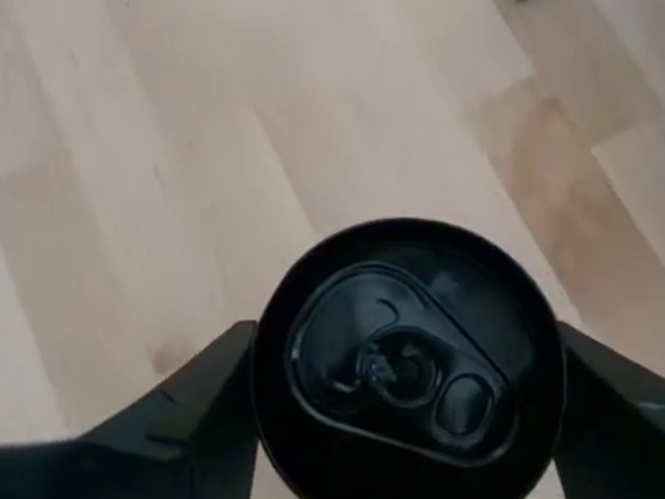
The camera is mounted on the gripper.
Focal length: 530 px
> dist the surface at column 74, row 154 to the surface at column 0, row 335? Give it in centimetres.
9.6
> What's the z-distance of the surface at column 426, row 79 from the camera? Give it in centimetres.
27.6
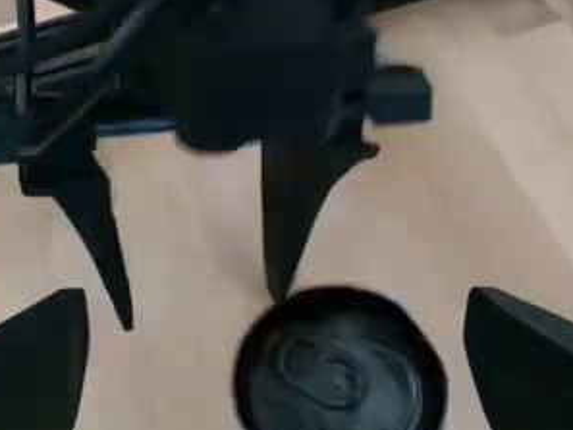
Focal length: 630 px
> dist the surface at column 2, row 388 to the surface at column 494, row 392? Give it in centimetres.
7.3
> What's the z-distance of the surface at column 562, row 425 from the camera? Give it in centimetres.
8.6
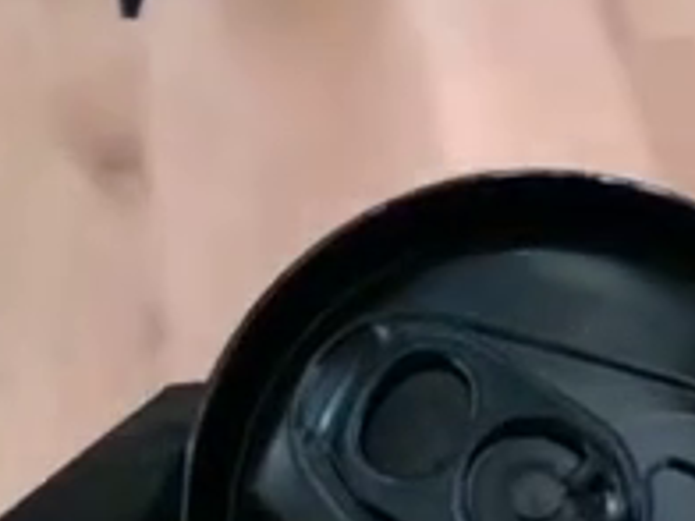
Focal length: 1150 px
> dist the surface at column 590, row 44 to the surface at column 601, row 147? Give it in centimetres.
6.3
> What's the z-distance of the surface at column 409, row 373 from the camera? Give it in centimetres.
9.0
